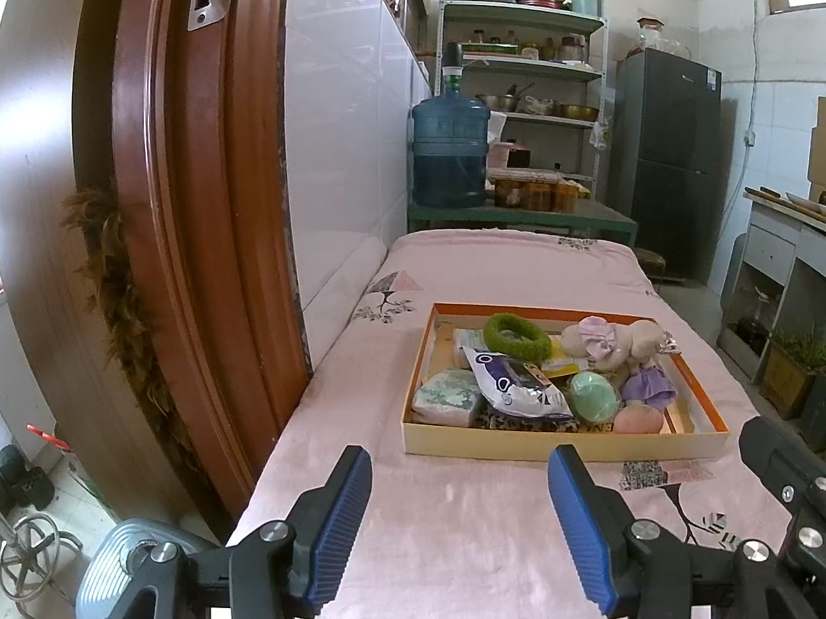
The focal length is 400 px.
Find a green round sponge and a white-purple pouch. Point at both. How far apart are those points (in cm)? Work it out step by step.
Green round sponge: at (593, 395), depth ≈ 33.9 cm
White-purple pouch: at (512, 384), depth ≈ 31.6 cm
Offset across the image ≈ 7.9 cm
Depth offset = 33.9 − 31.6 = 2.3 cm
Distance = √(offset across the image² + depth offset²) = √(7.9² + 2.3²) = 8.2 cm
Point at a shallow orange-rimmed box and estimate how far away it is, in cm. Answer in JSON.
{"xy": [510, 442], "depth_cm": 30.6}
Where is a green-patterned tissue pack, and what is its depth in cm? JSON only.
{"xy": [446, 395], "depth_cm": 33.3}
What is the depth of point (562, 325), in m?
0.499
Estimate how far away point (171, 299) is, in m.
0.273
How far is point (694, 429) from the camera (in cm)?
35.0
